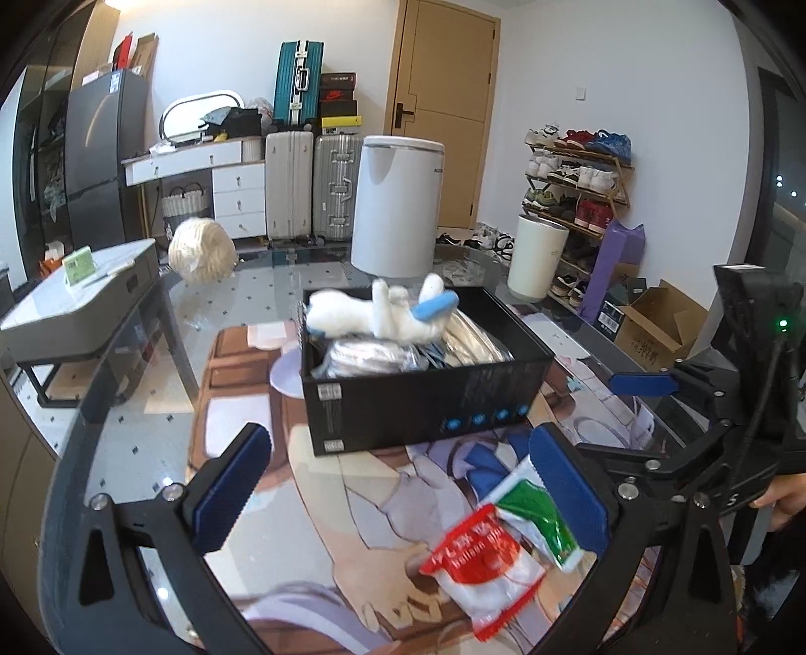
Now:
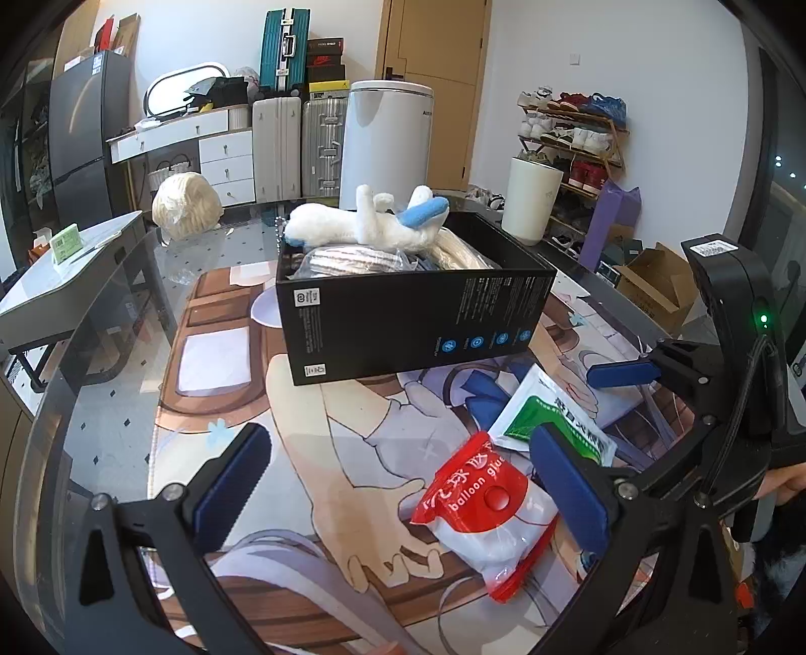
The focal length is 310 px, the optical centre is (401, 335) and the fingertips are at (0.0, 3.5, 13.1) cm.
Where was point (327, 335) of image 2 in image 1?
[346, 420]
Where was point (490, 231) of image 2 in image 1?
[496, 308]
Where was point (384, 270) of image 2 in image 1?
[398, 368]
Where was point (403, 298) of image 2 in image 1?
[414, 391]
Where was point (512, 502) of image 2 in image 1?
[504, 564]
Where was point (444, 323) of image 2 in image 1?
[449, 407]
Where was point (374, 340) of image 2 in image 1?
[387, 423]
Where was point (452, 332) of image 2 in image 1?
[456, 413]
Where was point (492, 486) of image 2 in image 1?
[490, 550]
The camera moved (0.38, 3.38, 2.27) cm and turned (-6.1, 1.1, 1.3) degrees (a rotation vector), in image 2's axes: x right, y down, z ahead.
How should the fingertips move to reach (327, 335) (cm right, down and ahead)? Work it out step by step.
In image 1: (346, 420)
Lens distortion: too large to triangulate
Depth by eye ≈ 16.9 cm
Right of the camera = (x - centre x) · depth / focal length = (327 - 401) · 16.9 / 310 = -4.0 cm
Down from the camera = (y - centre y) · depth / focal length = (335 - 335) · 16.9 / 310 = 0.0 cm
Offset = (right, down, depth) - fingertips = (-4.0, 0.0, 16.9) - (0.0, 3.5, 13.1) = (-4.0, -3.5, 3.8) cm
Between the fingers? no
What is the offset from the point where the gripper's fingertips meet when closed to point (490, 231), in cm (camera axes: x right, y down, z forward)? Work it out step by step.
In image 1: (496, 308)
Lens distortion: too large to triangulate
Depth by eye ≈ 25.1 cm
Right of the camera ≈ 7.7 cm
Down from the camera ≈ -9.0 cm
Offset = (right, down, depth) - fingertips = (7.7, -9.0, 25.1) - (0.0, 3.5, 13.1) = (7.7, -12.5, 12.0) cm
Between the fingers? no
